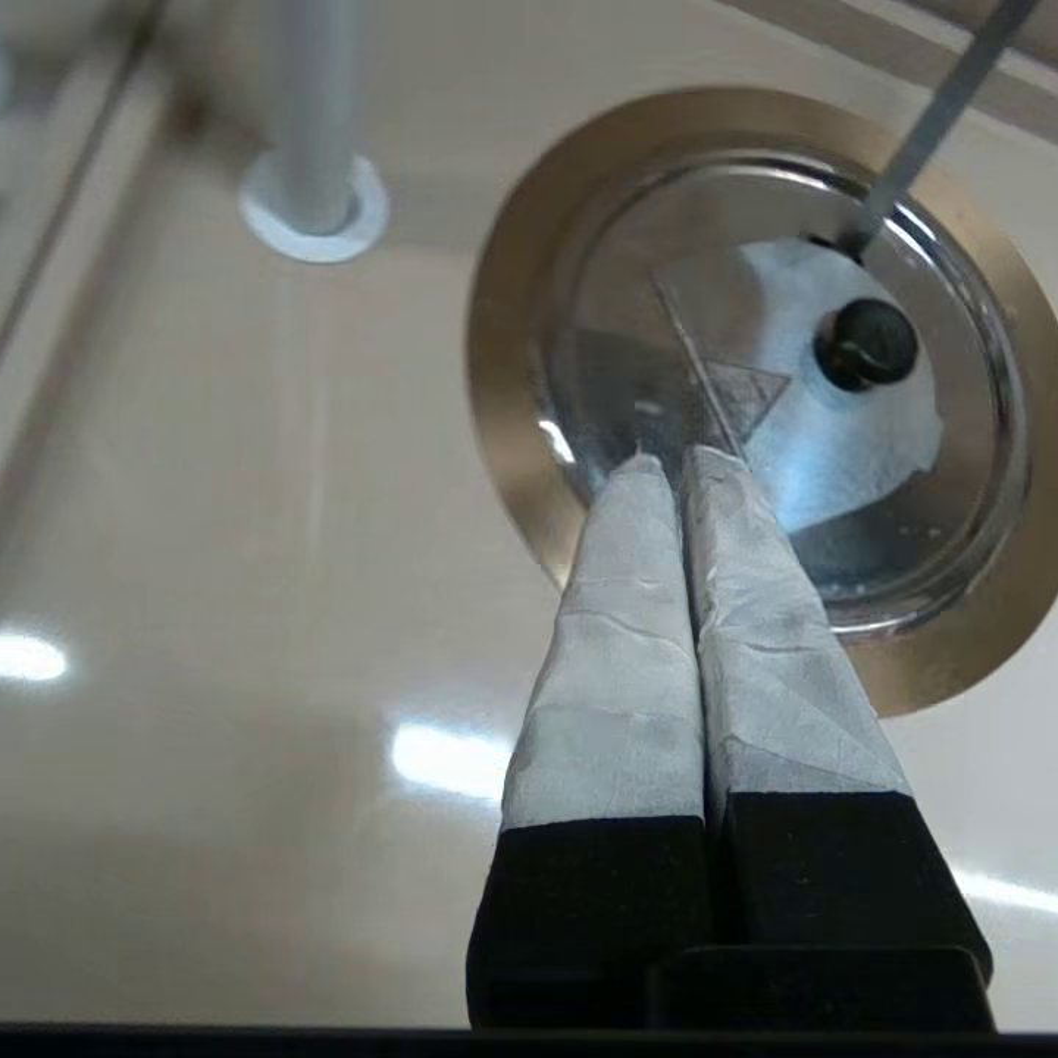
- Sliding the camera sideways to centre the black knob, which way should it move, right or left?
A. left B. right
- B
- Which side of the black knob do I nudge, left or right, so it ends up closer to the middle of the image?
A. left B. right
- B
